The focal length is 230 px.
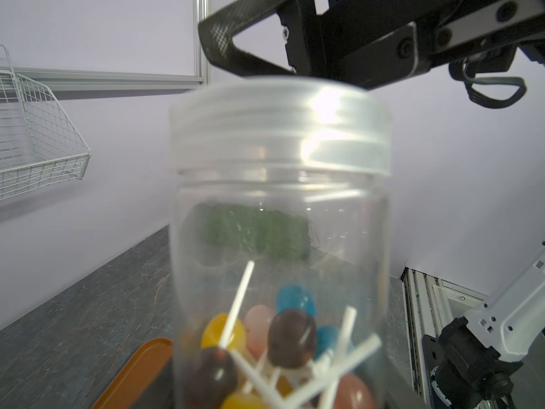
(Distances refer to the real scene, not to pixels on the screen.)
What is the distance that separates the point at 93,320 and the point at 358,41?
1.922 ft

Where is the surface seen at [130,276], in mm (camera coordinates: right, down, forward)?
(-336, 160, 545)

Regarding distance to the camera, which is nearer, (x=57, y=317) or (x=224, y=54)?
(x=224, y=54)

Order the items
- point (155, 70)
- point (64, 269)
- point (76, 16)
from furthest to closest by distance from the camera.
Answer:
1. point (155, 70)
2. point (64, 269)
3. point (76, 16)

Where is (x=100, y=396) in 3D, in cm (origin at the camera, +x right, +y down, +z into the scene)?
(-26.1, 27.2, 35.0)

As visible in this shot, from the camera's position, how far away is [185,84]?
65.4 centimetres

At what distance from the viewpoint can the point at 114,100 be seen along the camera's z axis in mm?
512

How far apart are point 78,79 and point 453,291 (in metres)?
0.99

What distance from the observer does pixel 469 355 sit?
13.11 inches

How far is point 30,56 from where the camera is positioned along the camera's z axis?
374mm

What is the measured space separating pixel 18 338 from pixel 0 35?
0.46 m

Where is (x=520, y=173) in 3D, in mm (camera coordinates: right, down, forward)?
(560, -66, 518)

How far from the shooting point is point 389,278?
64.5 centimetres

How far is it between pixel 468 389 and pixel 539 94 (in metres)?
0.54

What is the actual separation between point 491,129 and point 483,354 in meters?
0.44

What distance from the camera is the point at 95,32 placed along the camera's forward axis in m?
0.45

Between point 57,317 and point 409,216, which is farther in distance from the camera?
point 409,216

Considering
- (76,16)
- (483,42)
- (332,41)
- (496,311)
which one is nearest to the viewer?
(483,42)

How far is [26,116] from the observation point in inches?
15.08

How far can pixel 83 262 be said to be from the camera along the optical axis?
1.775 feet

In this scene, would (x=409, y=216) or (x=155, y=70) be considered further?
(x=409, y=216)

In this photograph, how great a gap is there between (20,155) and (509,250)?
1061 millimetres

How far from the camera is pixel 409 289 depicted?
629 millimetres
